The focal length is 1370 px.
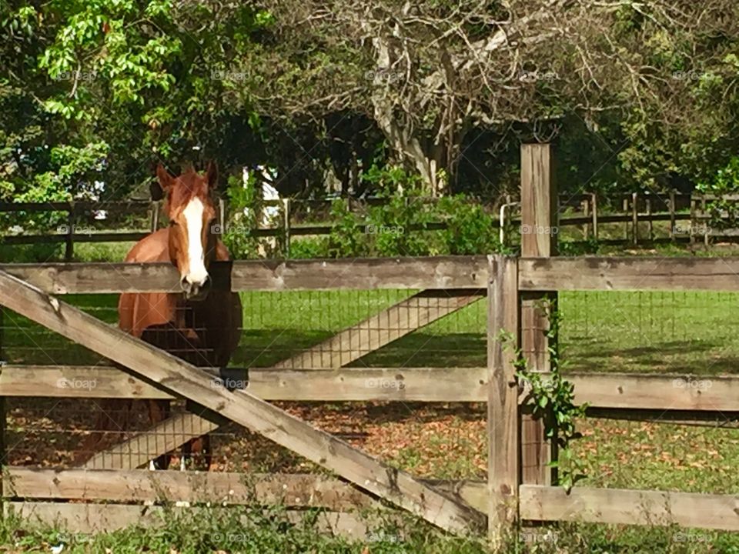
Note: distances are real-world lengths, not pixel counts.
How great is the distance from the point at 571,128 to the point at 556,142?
1373 millimetres

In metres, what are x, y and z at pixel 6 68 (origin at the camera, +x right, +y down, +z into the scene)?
(-3.88, -2.23, 14.63)

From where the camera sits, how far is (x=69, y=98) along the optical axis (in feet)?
56.9

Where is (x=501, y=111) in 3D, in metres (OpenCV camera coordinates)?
(3.57, -4.48, 37.03)

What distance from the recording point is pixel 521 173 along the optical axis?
24.8ft

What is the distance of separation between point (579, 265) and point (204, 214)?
2.57 m

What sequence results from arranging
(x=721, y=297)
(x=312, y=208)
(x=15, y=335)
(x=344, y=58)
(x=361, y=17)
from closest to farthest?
(x=15, y=335), (x=721, y=297), (x=361, y=17), (x=344, y=58), (x=312, y=208)

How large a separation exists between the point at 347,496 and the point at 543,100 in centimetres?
4040

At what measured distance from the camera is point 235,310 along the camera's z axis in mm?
11297

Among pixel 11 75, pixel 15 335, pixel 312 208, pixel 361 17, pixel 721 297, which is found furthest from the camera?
pixel 312 208

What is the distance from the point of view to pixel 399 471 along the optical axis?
25.2 feet

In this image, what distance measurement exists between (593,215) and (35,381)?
116ft

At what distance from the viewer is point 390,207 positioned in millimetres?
29812

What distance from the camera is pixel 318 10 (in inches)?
1334

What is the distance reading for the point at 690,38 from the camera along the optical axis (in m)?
32.5

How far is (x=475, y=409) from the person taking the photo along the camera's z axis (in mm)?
14969

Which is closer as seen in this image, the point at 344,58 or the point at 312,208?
the point at 344,58

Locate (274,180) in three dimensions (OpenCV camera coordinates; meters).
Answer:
(-4.33, -4.40, 62.34)

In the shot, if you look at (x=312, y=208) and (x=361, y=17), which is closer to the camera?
(x=361, y=17)

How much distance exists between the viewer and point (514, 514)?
7.53 meters

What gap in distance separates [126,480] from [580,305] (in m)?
17.3

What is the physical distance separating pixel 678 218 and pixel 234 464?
35.5 metres

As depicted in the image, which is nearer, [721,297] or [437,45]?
[721,297]
